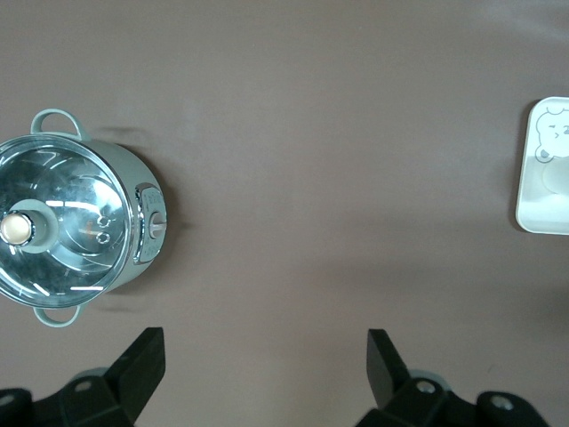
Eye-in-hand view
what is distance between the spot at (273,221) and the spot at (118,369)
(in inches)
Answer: Around 18.9 in, point to point.
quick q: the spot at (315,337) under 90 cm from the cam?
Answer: yes
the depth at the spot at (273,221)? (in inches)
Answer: About 23.4 in.
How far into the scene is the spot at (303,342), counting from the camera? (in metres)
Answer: Roughly 0.613 m.
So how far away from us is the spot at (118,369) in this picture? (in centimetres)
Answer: It's 11.8 cm away.
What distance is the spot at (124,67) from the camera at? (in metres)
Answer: Roughly 0.575 m from the viewpoint.
